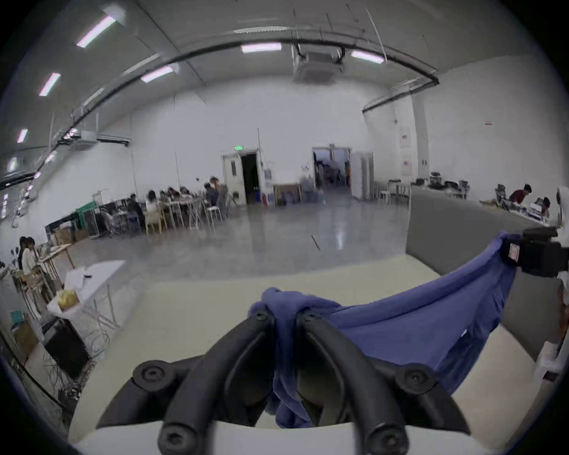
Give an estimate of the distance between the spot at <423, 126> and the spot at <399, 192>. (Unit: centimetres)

My estimate is 338.6 centimetres.

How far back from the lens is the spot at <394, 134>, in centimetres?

665.1 centimetres, roughly.

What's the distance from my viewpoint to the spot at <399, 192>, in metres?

Maybe 6.500 metres.

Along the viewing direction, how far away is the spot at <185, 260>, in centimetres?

That's 280.3 centimetres.

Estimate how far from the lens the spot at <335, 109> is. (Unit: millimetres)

Around 6192 millimetres.

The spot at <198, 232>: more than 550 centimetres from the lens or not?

No

